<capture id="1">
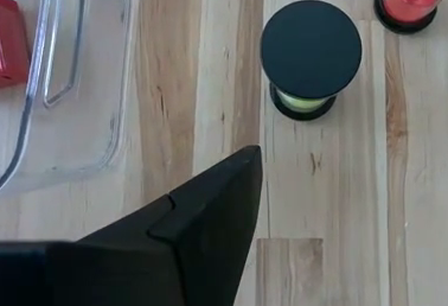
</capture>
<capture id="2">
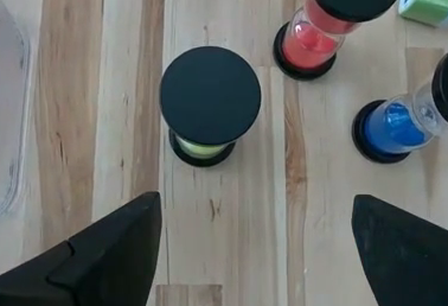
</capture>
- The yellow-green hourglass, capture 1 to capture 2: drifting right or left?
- Left.
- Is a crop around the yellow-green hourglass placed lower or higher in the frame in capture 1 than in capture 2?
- Higher.
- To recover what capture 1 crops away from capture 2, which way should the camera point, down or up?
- Up.
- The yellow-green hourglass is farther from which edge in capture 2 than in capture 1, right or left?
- Right.
